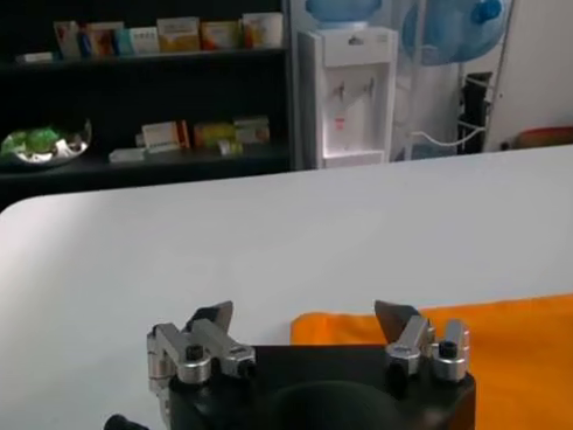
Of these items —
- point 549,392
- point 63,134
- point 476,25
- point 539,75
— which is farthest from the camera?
point 539,75

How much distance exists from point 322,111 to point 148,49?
27.91 inches

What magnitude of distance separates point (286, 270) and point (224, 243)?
0.071m

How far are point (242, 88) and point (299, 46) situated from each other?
31.6 cm

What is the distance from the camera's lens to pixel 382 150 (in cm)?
150.9

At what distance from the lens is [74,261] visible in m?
0.343

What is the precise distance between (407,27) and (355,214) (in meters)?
1.338

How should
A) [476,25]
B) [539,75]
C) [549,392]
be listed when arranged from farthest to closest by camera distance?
[539,75]
[476,25]
[549,392]

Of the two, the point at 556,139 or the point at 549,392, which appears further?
the point at 556,139

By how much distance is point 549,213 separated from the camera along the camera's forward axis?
366 millimetres

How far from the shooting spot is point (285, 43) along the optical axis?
136.6cm

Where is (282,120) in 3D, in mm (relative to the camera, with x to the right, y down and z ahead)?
(-15, -415, 1705)

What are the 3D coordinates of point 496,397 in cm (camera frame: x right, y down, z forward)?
(11.3, 9.8, 20.2)

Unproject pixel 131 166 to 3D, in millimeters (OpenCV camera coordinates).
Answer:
(-601, -187, 1490)

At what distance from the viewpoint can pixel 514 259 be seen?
30.6 cm

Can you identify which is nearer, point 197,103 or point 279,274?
point 279,274

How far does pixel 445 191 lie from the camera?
1.370ft

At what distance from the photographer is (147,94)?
5.317ft

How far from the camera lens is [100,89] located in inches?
62.72

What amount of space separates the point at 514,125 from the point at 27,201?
2.147 m

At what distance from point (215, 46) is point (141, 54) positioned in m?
0.277

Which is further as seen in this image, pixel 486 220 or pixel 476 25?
pixel 476 25

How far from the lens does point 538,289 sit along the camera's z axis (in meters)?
0.275
